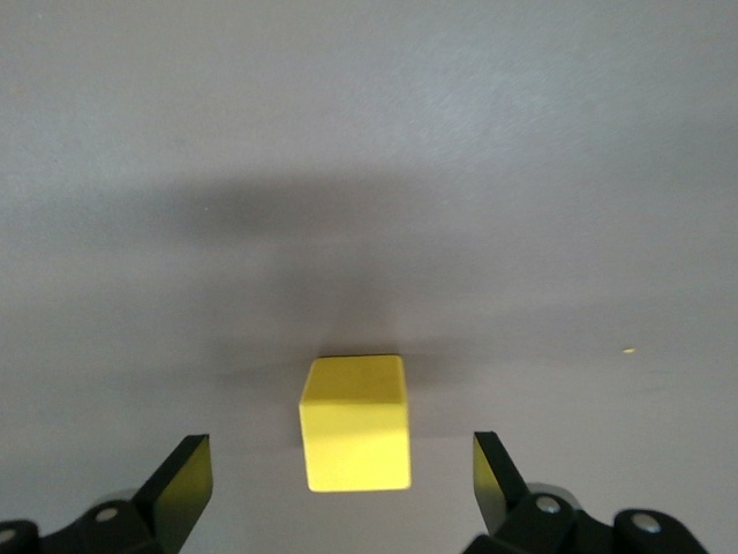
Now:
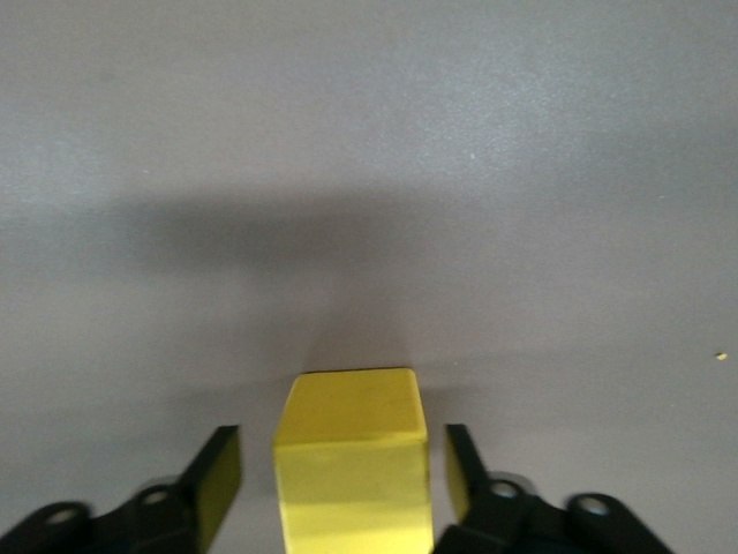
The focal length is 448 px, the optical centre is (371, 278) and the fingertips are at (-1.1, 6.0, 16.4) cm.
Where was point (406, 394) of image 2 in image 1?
[394, 373]
